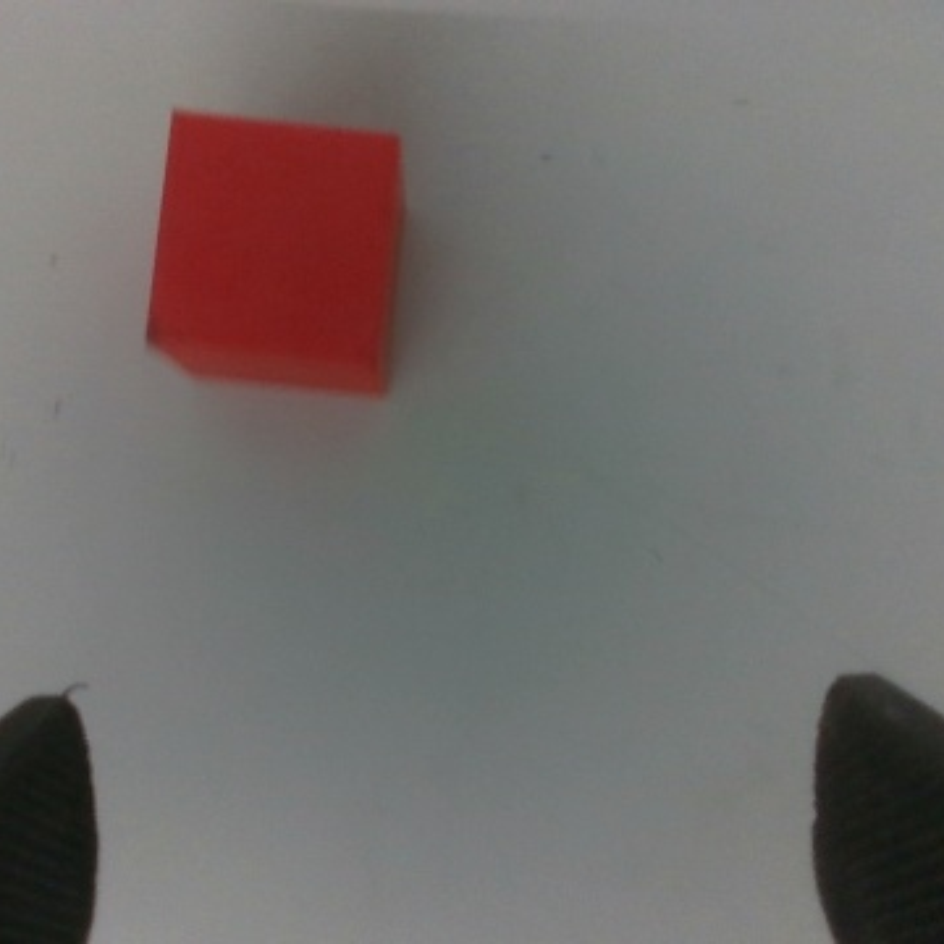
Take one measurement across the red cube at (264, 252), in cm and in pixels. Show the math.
Physical span ≈ 5.2 cm
Edge pixels: (159, 241), (397, 266)
Apparent span = sqrt((397 - 159)^2 + (266 - 241)^2) = 239 px
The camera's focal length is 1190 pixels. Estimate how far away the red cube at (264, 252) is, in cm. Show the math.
Distance from the camera = focal length * physical span / apparent span = 1190 * 5.2 / 239 = 25.9 cm
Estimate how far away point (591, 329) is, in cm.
30.9
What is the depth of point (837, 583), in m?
0.301
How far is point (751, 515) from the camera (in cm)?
30.3
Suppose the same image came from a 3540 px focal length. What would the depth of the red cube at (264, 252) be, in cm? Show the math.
Distance from the camera = focal length * physical span / apparent span = 3540 * 5.2 / 239 = 77.0 cm
